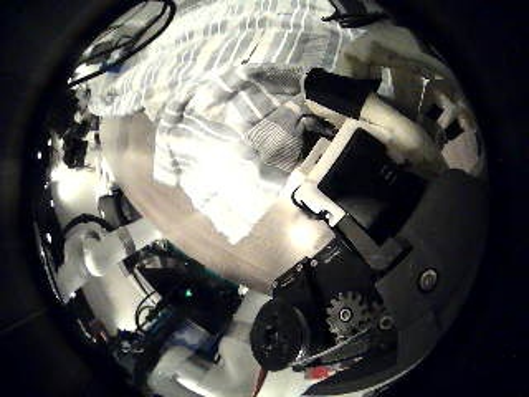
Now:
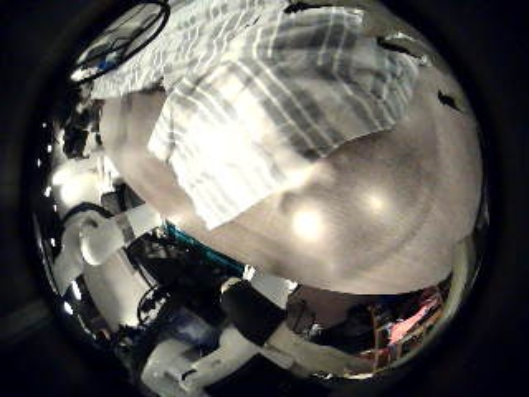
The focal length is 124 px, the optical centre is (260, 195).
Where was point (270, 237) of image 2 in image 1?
[262, 270]
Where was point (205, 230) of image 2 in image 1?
[206, 258]
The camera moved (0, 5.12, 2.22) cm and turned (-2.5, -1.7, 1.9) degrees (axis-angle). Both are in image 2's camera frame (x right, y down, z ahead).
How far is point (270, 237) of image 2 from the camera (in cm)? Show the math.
In image 1: (262, 270)
Lens distortion: too large to triangulate
Depth by eye ≈ 14.6 cm
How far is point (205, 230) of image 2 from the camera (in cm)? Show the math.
In image 1: (206, 258)
Lens distortion: too large to triangulate
Depth by eye ≈ 18.2 cm
